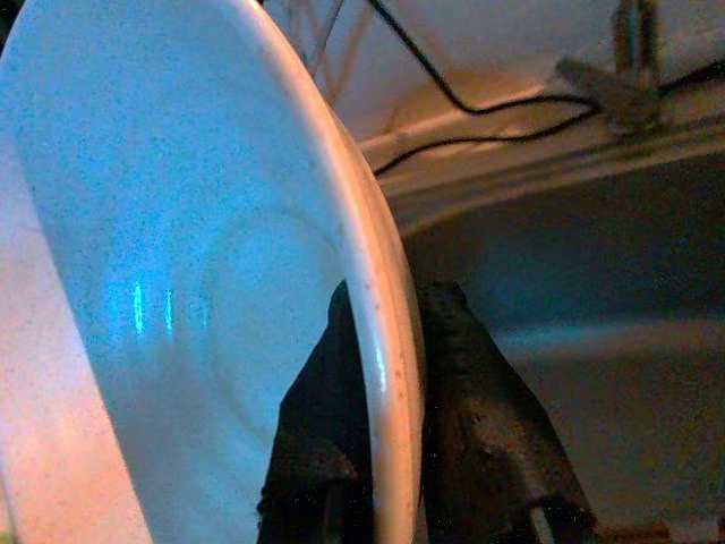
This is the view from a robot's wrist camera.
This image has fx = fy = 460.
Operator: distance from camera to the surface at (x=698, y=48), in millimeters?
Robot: About 346mm from the camera.
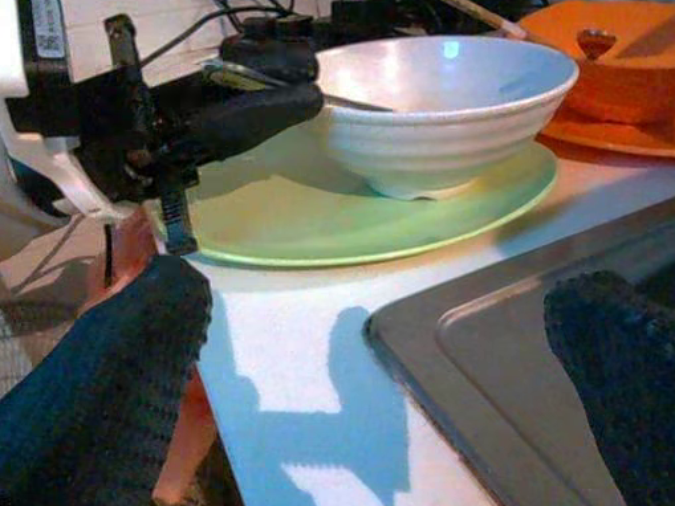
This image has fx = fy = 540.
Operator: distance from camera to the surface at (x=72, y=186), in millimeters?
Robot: About 211mm from the camera.
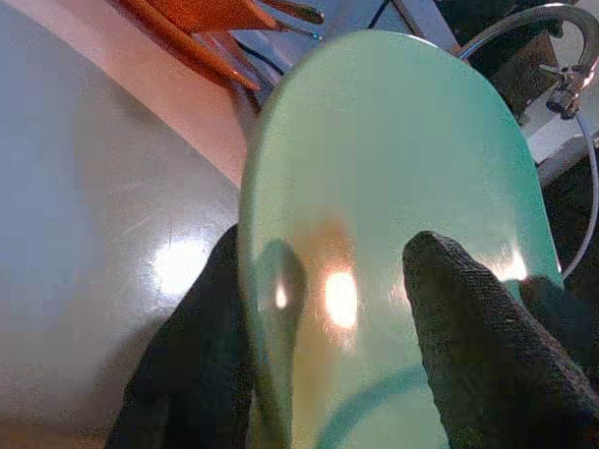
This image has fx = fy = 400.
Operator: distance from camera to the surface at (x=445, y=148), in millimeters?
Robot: About 164mm from the camera.
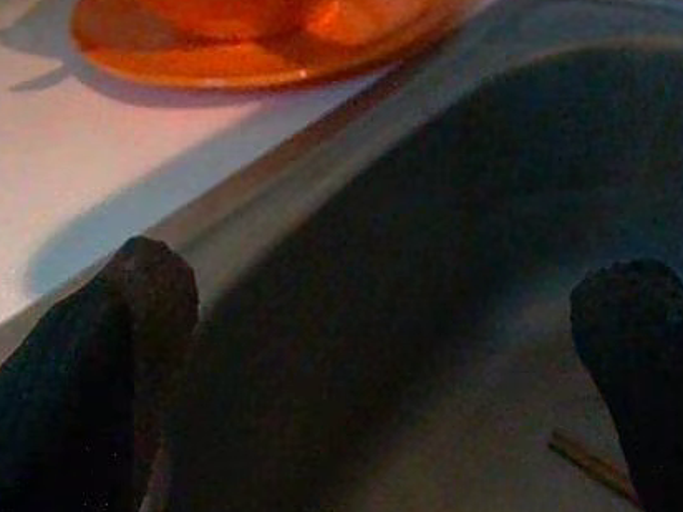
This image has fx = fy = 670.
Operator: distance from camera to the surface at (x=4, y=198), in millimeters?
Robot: About 251mm from the camera.
